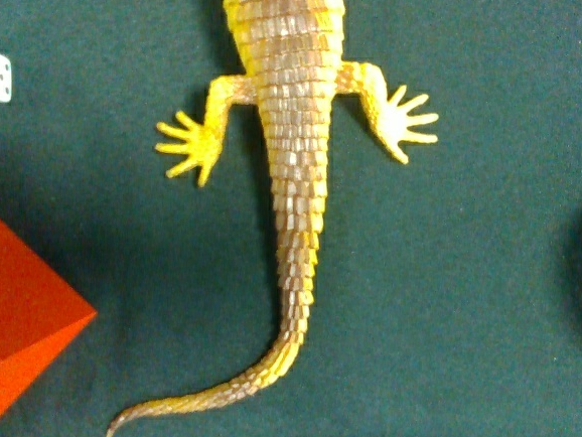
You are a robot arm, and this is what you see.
Range to the spot at (468, 112) in mm?
Around 229 millimeters.
I want to know how far the spot at (445, 122) is from the camera. (in mm)
About 229 millimeters.
Tell me the distance from the viewpoint to the spot at (560, 131). (in mm)
About 229 millimeters.
How far back from the lens is the spot at (343, 258) in mm?
Looks like 231 millimeters.
what depth is the spot at (513, 420) at
(in mm)
231 millimeters.
